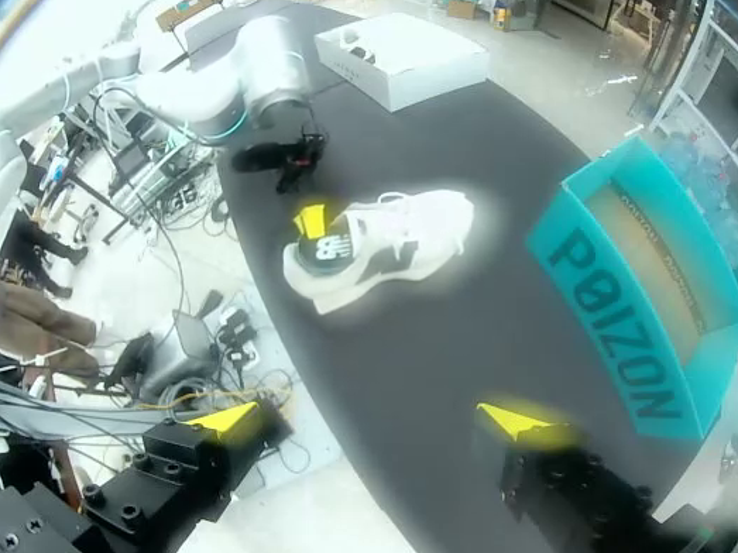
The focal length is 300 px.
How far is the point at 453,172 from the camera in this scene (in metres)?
0.501

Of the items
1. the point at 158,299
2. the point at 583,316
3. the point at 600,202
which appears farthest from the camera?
the point at 158,299

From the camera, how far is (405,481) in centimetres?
33.7

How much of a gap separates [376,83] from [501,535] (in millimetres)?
859

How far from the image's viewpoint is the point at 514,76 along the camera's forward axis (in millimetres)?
530

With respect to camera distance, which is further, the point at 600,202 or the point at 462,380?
the point at 600,202

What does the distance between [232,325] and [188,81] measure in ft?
3.241

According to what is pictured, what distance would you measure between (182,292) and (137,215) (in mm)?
867

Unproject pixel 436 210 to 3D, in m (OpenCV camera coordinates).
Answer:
(0.094, -0.092, 0.403)

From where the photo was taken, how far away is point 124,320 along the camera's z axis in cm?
141.8

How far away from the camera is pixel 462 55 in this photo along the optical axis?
507 mm

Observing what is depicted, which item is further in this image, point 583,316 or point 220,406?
point 220,406

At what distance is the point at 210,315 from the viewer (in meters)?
1.196

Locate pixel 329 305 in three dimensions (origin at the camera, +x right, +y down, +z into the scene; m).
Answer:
(-0.058, 0.042, 0.435)

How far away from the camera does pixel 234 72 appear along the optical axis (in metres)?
0.328

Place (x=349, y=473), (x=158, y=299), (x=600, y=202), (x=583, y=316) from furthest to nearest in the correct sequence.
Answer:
(x=158, y=299)
(x=349, y=473)
(x=600, y=202)
(x=583, y=316)

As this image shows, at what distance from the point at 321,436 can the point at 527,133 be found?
3.686ft

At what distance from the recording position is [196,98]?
31.9 cm

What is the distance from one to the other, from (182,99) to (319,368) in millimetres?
455

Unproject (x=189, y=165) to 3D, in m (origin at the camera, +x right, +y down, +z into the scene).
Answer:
(-1.197, -0.770, 1.648)

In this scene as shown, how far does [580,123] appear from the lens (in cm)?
45.4

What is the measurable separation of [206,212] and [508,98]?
5.387 ft

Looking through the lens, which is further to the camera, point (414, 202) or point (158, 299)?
point (158, 299)
